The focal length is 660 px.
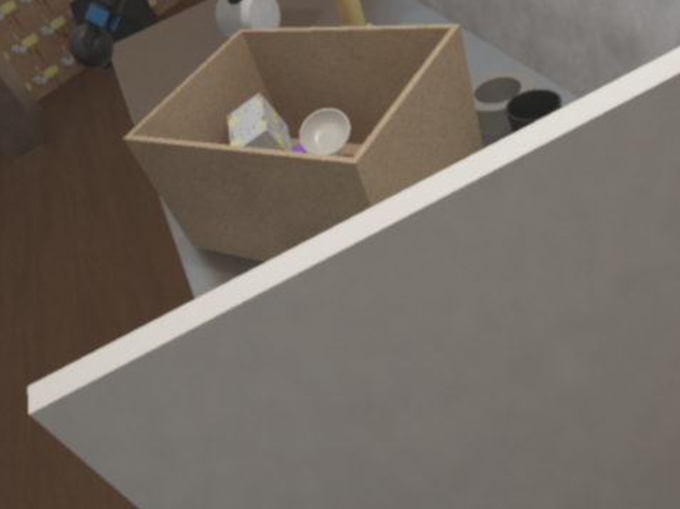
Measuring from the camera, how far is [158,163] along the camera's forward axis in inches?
37.89

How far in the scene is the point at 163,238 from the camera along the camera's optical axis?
235.4cm

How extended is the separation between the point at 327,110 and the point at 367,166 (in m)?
0.355

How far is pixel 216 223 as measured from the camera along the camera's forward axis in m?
1.006

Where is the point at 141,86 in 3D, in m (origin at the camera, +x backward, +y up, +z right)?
(-1.633, 0.411, -0.485)

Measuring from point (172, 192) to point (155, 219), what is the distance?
1.515 m

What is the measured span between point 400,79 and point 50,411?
79.2 cm

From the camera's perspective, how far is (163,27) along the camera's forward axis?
1.873 meters

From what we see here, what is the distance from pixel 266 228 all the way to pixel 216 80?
0.973 feet

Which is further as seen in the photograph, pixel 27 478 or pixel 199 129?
pixel 27 478

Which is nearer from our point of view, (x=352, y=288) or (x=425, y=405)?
(x=352, y=288)

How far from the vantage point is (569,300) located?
45.5cm

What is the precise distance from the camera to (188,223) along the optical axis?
1.053 metres

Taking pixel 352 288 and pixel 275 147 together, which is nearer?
pixel 352 288

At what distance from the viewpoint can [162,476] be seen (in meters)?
0.400

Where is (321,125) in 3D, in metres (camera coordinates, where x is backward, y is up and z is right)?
(-1.103, 0.215, -0.031)

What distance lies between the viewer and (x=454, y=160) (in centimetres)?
95.7
